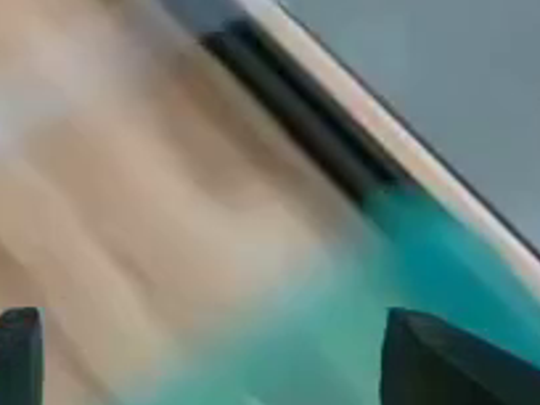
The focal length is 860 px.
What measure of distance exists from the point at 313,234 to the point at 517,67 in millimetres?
1174

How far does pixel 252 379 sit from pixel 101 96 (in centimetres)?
14.2

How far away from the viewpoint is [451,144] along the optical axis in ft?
4.515

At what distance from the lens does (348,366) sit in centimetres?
34.0

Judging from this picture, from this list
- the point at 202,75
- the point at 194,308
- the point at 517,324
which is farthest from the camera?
the point at 202,75

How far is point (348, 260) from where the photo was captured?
1.176ft

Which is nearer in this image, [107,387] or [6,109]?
[107,387]

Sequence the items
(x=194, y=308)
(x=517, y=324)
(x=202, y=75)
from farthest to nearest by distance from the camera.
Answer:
1. (x=202, y=75)
2. (x=194, y=308)
3. (x=517, y=324)

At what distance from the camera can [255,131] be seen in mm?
380

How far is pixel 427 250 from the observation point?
1.034ft

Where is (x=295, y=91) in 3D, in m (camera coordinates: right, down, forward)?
(0.010, -0.048, 0.376)

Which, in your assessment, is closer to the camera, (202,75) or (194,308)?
(194,308)

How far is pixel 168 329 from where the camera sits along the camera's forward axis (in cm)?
34.1

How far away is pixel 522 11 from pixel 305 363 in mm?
1287

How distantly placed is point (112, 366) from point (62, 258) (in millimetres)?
51

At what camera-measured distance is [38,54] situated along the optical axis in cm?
38.8

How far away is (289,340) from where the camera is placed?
0.342 m

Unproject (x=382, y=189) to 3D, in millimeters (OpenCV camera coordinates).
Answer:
(44, -5, 360)

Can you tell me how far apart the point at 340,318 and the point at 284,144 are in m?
0.081

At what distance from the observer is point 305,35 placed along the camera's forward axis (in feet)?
1.296

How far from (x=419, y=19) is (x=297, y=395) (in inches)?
48.39

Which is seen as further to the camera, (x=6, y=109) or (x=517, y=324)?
(x=6, y=109)

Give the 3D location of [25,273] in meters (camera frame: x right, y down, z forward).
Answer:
(-0.101, 0.029, 0.345)
